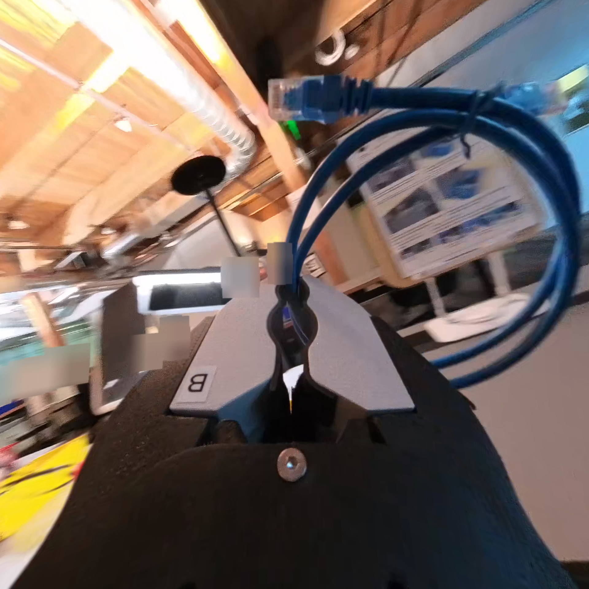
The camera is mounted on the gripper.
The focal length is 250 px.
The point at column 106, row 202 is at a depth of 3.53 m.
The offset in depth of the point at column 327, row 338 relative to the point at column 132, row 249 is -4.64 m.
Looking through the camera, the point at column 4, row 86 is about 2.01 m away.
